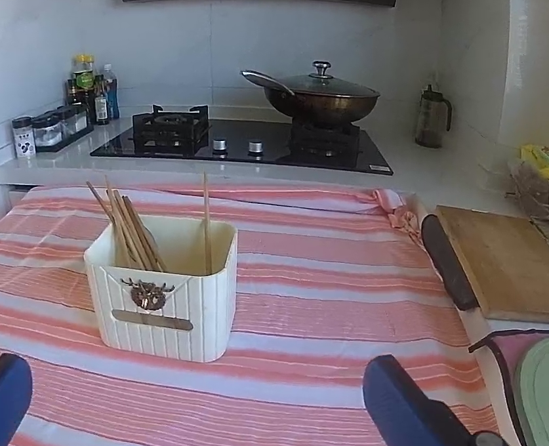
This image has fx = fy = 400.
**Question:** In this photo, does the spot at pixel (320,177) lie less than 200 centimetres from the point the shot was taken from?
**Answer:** yes

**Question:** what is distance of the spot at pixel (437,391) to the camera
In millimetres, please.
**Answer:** about 413 millimetres

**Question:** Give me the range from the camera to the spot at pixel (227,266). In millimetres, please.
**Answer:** about 415 millimetres

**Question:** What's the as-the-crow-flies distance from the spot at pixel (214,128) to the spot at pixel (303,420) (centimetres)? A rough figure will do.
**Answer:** about 97 centimetres

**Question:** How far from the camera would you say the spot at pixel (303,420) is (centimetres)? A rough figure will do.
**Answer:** about 38 centimetres

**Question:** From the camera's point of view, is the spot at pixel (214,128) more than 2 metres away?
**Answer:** no

